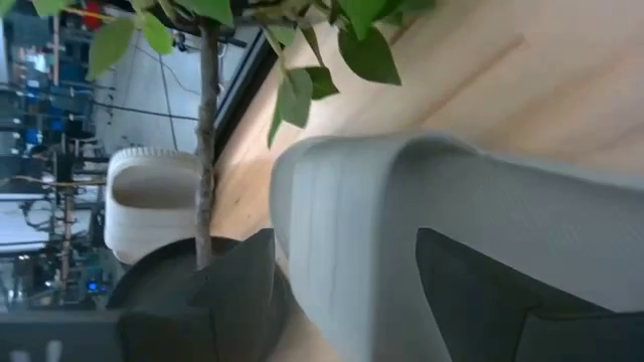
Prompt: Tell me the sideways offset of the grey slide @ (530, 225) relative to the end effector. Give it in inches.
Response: 2.9 inches to the right

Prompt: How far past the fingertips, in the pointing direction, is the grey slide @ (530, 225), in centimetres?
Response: about 1.9 centimetres

